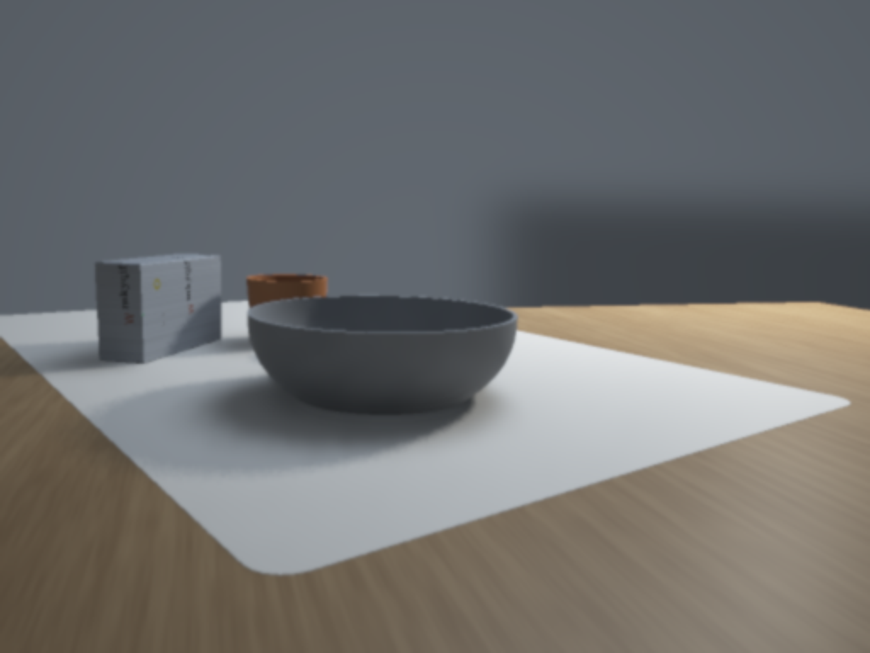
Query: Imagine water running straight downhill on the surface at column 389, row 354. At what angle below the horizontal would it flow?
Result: 83 deg
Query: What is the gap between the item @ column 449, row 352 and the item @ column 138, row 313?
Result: 92 mm
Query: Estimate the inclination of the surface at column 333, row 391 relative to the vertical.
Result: 39 deg
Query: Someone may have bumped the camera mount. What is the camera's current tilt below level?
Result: 9 deg
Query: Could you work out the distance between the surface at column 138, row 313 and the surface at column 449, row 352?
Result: 230 mm
